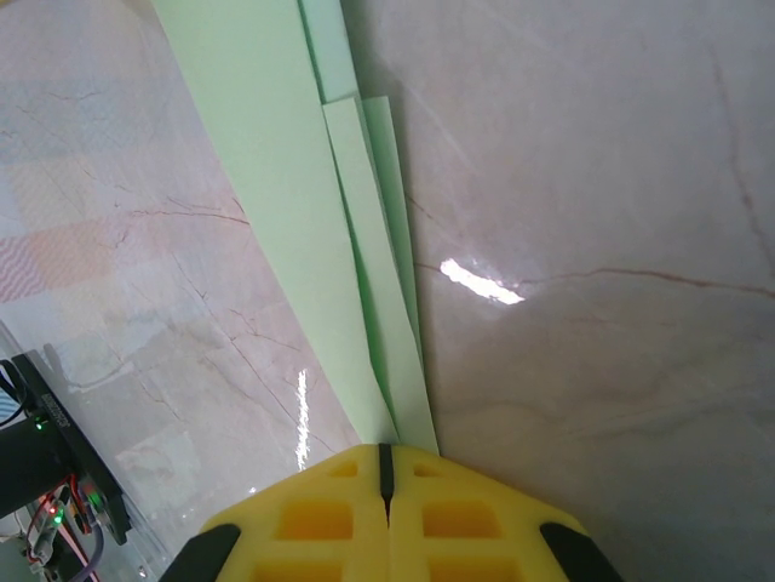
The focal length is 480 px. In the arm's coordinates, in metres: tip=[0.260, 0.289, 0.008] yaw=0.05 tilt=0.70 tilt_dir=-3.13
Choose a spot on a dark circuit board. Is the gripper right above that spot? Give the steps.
Dark circuit board: at (50, 450)
Spot straight below the gripper: (398, 464)
Offset right in the picture ~ -0.337 m
Offset up in the picture ~ -0.189 m (measured in the arm's xy plane; from this camera angle, the point appears above the landing spot)
Picture right, in the arm's axes = (cos(yaw), sin(yaw)) = (cos(0.05), sin(0.05)) = (0.999, 0.050)
Picture up, in the arm's axes = (-sin(yaw), cos(yaw)) = (-0.050, 0.999)
Move = offset right * picture right + offset up * picture up = -0.337 * (0.999, 0.050) + (-0.189) * (-0.050, 0.999) = (-0.327, -0.206) m
Target = tip + move = (0.260, 0.289) + (-0.327, -0.206) = (-0.067, 0.083) m
Length of the move = sqrt((-0.327)**2 + (-0.206)**2) = 0.386 m
Lined up (within 0.02 m)? 0.386 >= 0.02, so no
